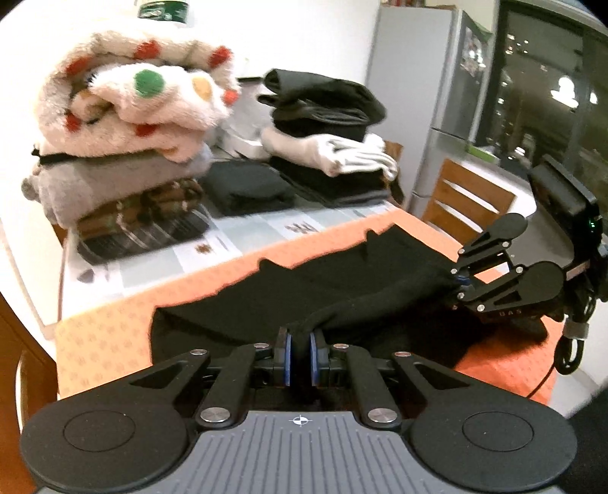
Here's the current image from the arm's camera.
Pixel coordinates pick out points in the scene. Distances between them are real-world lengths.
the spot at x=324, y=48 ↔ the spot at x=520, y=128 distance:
142.6cm
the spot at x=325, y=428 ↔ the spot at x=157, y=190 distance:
42.2cm
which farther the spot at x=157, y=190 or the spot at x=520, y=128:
The spot at x=520, y=128
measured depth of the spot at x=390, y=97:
133.6cm
